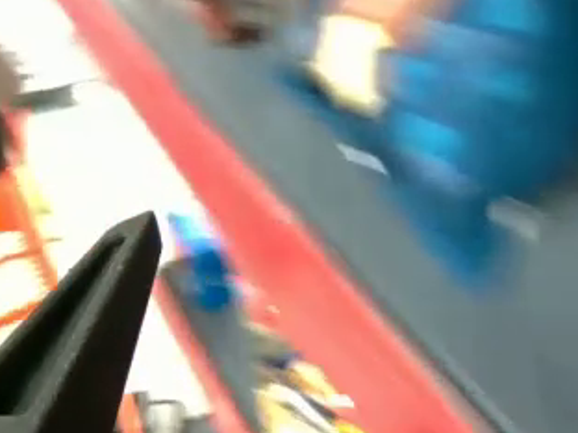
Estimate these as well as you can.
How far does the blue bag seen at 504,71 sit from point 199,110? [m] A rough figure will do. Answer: 0.19m
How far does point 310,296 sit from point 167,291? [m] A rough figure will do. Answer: 0.54m
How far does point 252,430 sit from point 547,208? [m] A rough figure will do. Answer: 0.45m
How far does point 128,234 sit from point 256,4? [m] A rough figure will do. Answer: 0.35m
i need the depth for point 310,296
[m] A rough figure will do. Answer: 0.29m
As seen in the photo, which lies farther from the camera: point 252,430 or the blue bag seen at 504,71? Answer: point 252,430
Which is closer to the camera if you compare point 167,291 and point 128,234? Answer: point 128,234
